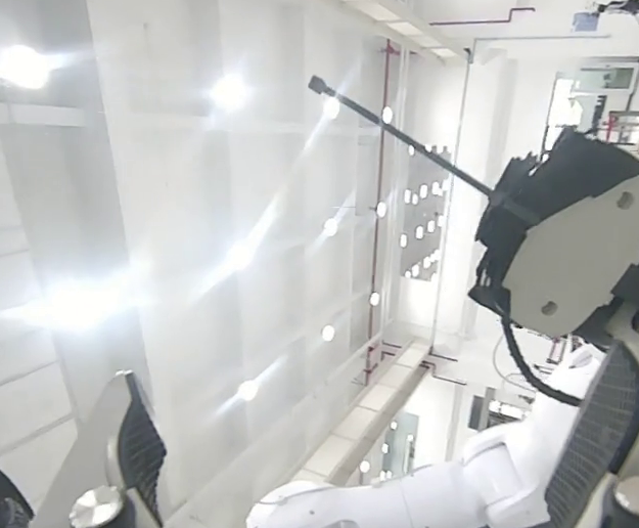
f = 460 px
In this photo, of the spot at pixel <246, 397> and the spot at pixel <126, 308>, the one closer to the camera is the spot at pixel <126, 308>.
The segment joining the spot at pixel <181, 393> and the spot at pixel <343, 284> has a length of 3.34 m.
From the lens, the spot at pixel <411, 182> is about 8.53 m away.
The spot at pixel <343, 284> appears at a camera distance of 7.98 m.
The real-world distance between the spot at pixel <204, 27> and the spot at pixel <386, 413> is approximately 5.93 m.
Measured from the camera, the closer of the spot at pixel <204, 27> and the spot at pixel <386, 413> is the spot at pixel <204, 27>.
